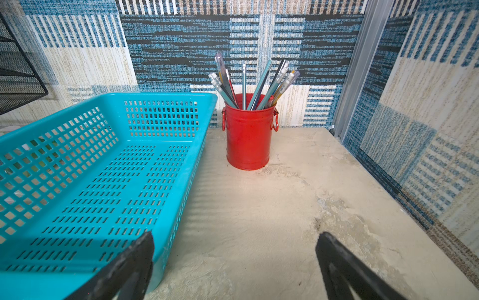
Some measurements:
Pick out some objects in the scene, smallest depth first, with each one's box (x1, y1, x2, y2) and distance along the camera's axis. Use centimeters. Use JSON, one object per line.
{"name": "pencil", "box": [211, 80, 239, 108], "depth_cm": 26.8}
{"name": "red metal bucket", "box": [222, 94, 278, 170], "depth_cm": 29.3}
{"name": "blue plastic basket", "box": [0, 93, 217, 299], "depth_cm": 29.7}
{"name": "pencil", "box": [247, 59, 272, 110], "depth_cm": 30.5}

